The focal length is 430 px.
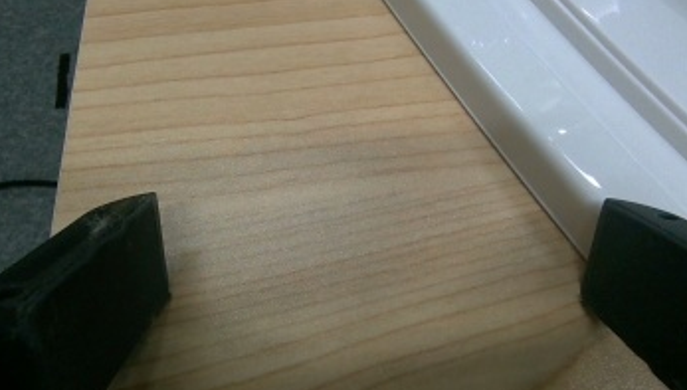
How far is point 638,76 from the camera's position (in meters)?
0.12

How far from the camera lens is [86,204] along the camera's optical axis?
0.10 metres

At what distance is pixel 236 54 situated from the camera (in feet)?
0.41

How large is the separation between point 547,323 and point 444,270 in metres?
0.03

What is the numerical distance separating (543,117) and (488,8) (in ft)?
0.12

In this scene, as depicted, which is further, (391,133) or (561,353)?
(391,133)

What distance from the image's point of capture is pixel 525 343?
0.09 m

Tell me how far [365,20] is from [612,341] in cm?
10.6

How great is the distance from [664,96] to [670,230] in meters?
0.07

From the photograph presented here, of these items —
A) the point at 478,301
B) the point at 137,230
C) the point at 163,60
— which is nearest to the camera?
the point at 137,230

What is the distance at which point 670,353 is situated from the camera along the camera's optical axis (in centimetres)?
6.8

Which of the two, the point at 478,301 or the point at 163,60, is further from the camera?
the point at 163,60

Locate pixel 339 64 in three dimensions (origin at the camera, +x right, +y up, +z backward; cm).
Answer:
(-0.1, 3.8, -12.3)

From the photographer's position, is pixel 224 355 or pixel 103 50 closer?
pixel 224 355

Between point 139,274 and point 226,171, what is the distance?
41mm

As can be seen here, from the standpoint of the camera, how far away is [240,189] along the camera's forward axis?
10.6 cm

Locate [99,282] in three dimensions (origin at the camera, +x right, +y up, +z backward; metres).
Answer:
(-0.037, -0.013, -0.063)

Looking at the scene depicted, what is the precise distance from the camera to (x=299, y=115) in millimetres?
115

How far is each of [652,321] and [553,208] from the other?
38 millimetres

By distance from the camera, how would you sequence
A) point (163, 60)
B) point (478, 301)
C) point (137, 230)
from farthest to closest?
1. point (163, 60)
2. point (478, 301)
3. point (137, 230)

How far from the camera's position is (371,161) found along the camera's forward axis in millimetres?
110

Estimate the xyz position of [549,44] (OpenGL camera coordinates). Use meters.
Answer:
(0.057, 0.042, -0.120)

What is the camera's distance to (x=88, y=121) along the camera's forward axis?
0.11m
